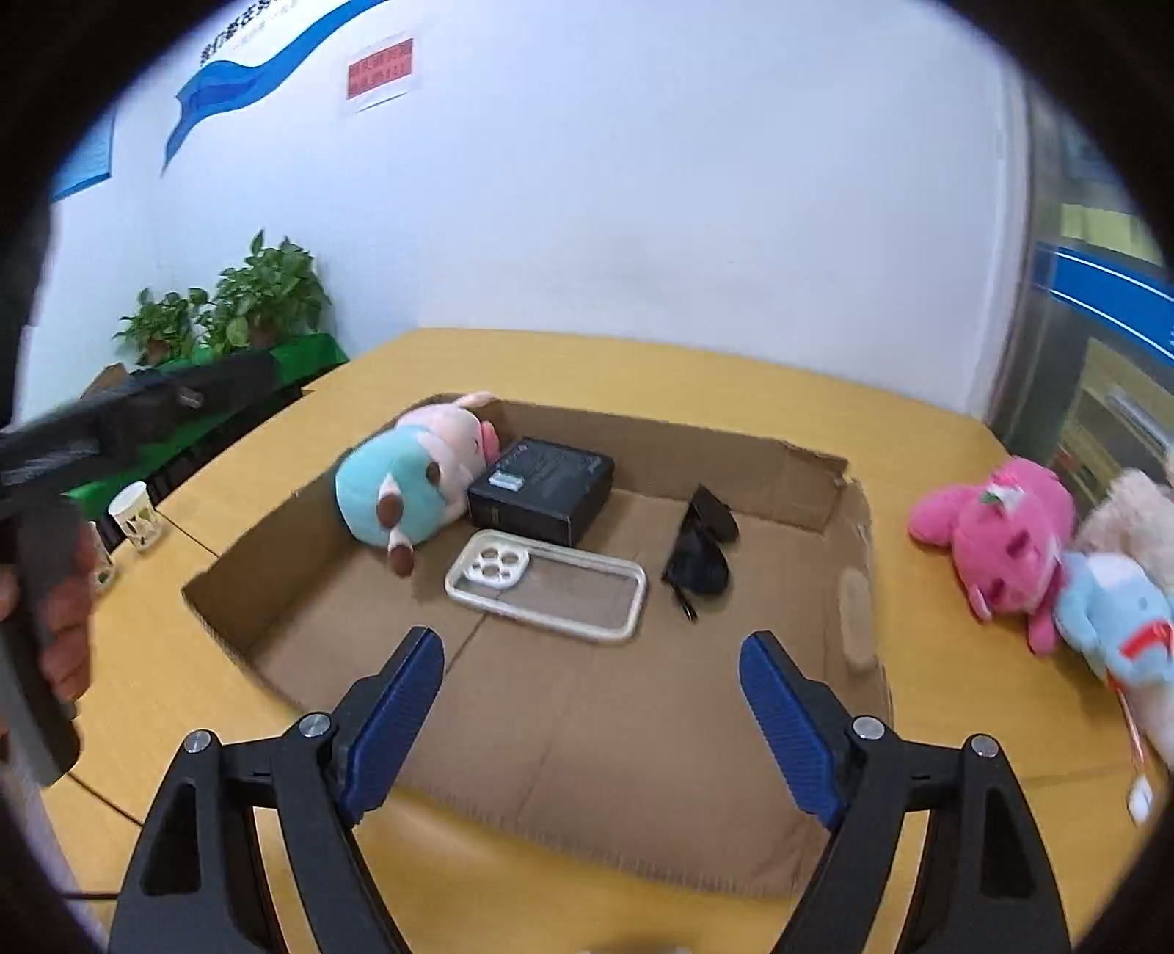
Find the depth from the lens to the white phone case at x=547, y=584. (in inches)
around 14.1 in

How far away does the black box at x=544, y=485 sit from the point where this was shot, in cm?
around 38.7 cm

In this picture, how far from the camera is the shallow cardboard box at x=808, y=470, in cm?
around 38.4 cm

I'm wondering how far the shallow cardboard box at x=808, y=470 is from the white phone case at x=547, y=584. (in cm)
around 25.7 cm

